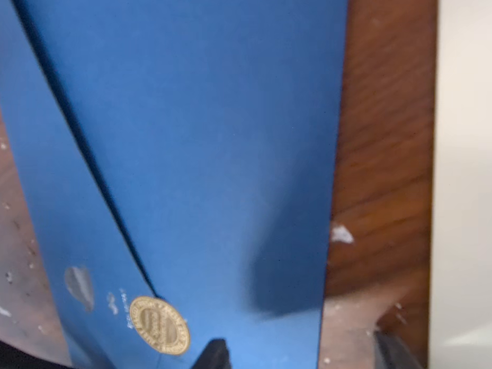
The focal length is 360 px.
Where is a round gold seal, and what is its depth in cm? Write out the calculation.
Location: (162, 327)
Endpoints: (134, 299), (186, 350)
Apparent size = √((186 - 134)² + (350 - 299)²) = 73 px
True size ≈ 2.6 cm
Depth = focal length × true size / apparent size = 360 × 2.6 / 73 = 12.8 cm
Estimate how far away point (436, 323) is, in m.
0.09
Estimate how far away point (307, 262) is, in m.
0.10
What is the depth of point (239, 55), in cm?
8.7
